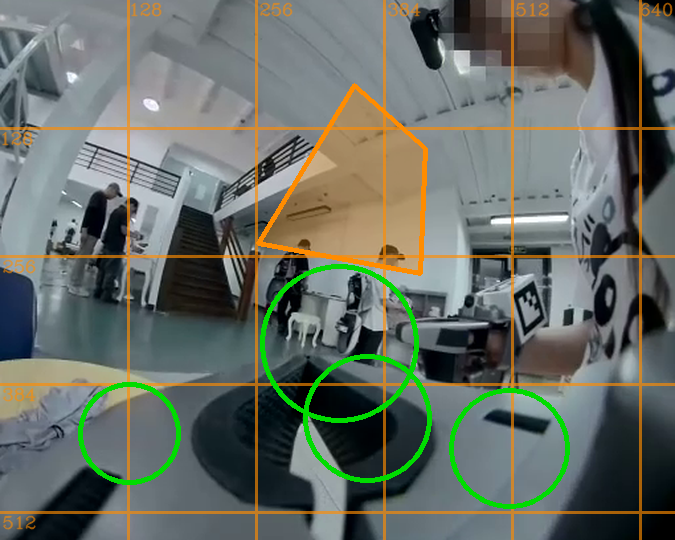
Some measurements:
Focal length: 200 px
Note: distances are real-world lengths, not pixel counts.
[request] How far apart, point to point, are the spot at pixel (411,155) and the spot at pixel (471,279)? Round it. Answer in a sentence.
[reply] Going straight from the spot at pixel (411,155) to the spot at pixel (471,279) covers 3.7 m.
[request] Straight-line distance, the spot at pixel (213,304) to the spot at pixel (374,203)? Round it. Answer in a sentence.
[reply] The Euclidean distance from the spot at pixel (213,304) to the spot at pixel (374,203) measures 3.5 m.
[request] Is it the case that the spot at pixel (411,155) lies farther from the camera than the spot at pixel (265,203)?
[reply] no
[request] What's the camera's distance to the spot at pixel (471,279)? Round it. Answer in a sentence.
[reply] From the lens, the spot at pixel (471,279) is about 4.6 m away.
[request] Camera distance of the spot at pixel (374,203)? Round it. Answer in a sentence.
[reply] The camera sees the spot at pixel (374,203) at a depth of 3.5 m.
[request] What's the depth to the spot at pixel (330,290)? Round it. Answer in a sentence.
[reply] The camera depth at the spot at pixel (330,290) is 3.7 m.
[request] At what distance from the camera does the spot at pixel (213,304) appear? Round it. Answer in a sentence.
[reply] The spot at pixel (213,304) sits 3.3 m from the camera.
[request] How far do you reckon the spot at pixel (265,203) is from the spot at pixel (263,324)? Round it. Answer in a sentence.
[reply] The vector from the spot at pixel (265,203) to the spot at pixel (263,324) has a length of 2.4 m.
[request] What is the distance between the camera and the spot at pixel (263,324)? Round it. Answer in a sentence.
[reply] The camera is separated from the spot at pixel (263,324) by 3.3 m.
